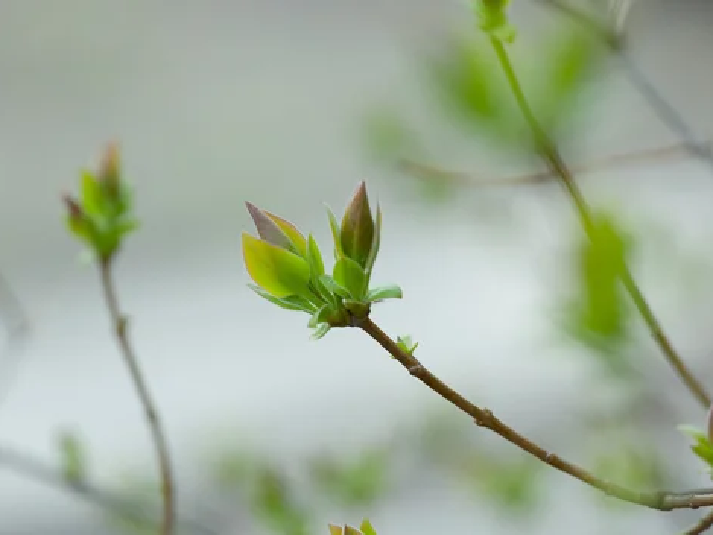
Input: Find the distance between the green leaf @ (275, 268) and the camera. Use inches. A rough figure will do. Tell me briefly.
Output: Approximately 10 inches.
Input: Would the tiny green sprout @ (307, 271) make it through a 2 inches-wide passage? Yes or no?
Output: yes
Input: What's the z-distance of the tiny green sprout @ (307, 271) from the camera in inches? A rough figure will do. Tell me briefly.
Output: Estimated at 10 inches.
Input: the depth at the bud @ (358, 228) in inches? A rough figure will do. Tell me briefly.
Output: I'd say 10 inches.
